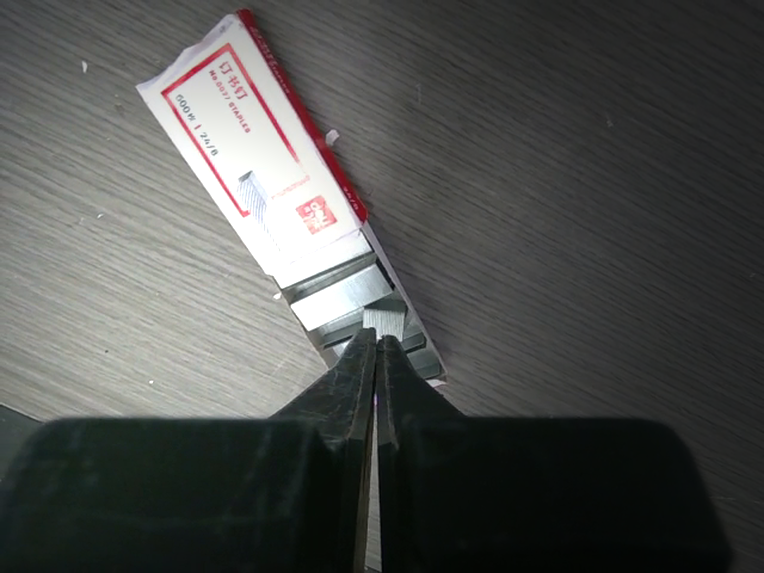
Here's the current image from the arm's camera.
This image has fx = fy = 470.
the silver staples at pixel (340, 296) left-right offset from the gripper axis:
1.2cm left
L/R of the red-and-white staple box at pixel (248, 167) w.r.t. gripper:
left
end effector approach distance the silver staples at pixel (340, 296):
1.7cm
